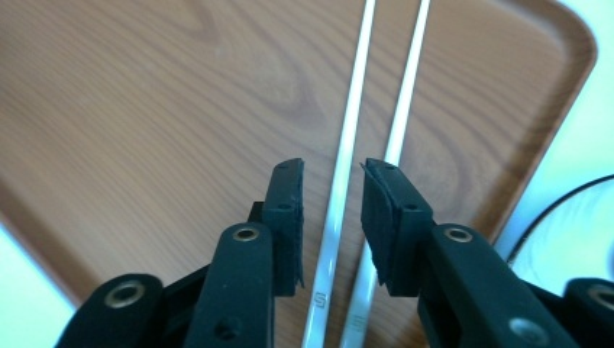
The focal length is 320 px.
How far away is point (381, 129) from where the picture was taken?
0.152 metres

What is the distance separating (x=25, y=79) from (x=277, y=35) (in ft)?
0.419

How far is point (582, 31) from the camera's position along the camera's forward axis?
17.1 centimetres

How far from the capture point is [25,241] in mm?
117

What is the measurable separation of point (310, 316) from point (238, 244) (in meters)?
0.067

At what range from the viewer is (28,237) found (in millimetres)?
120

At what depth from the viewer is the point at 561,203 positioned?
11.2cm

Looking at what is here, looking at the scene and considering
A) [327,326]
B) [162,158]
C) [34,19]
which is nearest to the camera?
[327,326]

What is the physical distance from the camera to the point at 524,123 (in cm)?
15.7

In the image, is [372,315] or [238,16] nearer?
[372,315]

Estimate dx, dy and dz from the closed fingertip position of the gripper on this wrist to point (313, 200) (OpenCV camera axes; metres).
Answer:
(-0.006, 0.005, 0.025)

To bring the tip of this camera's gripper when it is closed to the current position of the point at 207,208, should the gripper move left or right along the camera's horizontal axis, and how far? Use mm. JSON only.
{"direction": "left", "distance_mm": 51}

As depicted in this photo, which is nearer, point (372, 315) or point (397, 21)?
point (372, 315)

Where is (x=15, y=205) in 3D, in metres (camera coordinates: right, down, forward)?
(-0.120, 0.013, 0.129)

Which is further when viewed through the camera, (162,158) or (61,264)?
(162,158)

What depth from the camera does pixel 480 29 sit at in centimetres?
18.1

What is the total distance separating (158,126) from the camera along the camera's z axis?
14.8cm

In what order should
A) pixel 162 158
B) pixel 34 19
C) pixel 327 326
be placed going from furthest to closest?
pixel 34 19
pixel 162 158
pixel 327 326

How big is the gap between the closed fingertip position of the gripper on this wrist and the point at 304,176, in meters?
0.031

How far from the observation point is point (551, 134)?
14.7 centimetres

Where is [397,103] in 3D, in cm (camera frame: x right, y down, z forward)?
(4.6, -3.5, 15.8)

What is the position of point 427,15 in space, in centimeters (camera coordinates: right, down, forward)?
(7.1, -9.3, 18.3)

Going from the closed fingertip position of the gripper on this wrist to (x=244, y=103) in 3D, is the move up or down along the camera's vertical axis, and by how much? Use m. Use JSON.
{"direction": "up", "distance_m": 0.041}

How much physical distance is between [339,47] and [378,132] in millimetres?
56

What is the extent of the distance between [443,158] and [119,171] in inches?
5.82

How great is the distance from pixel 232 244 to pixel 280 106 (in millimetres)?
101

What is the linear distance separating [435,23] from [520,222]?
0.386 ft
